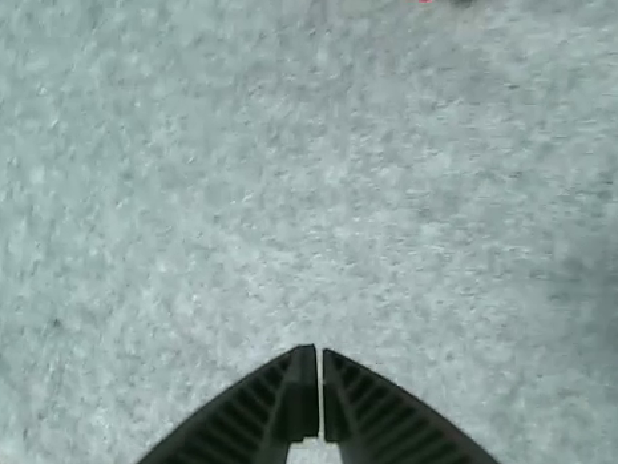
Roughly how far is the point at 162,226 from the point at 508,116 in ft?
0.554

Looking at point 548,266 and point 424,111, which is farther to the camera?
point 424,111

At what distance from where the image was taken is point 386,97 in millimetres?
267

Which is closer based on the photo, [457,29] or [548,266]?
[548,266]

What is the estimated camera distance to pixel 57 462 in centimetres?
29.9

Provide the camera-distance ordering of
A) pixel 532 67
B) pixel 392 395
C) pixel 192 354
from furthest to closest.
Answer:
pixel 192 354
pixel 532 67
pixel 392 395

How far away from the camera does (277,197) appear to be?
11.00 inches

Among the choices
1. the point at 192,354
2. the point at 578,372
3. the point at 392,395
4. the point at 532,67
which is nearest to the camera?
the point at 392,395

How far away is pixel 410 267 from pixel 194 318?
0.105m

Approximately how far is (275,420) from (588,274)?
16.5 centimetres

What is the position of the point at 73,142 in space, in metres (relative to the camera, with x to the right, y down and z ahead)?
(-0.122, -0.046, 0.326)

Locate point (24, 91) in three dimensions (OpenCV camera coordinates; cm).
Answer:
(-15.4, -7.6, 34.3)

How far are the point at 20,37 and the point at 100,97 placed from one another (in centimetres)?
6.9

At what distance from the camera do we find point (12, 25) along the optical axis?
0.354 meters

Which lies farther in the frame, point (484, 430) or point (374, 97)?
point (374, 97)

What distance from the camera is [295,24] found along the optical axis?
0.289 meters

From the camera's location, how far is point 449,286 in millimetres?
244

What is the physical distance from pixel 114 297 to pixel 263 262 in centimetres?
8.1

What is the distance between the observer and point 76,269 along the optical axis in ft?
1.027

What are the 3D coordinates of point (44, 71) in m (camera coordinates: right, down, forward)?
(-0.142, -0.086, 0.340)

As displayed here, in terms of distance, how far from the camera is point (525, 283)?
0.766ft

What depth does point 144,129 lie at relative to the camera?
31.1cm

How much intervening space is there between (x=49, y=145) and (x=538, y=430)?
0.278 metres
